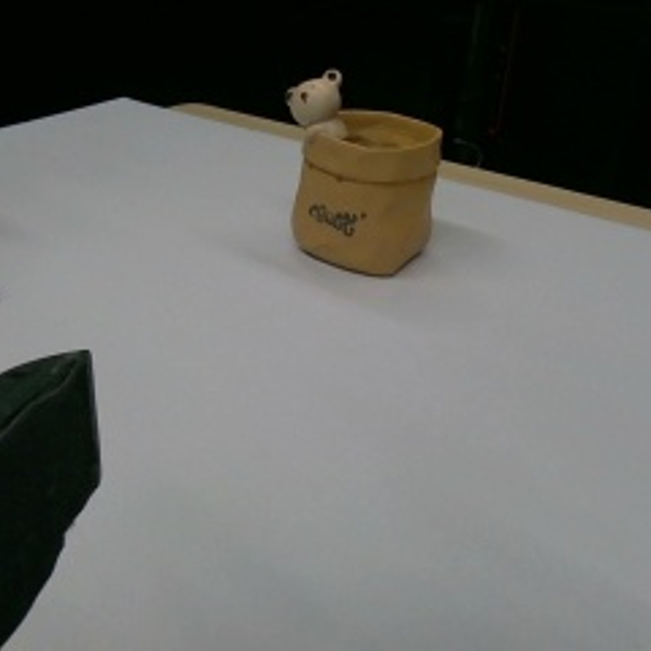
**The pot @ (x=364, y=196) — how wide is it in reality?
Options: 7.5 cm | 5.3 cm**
7.5 cm

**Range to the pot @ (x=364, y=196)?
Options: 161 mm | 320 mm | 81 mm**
320 mm

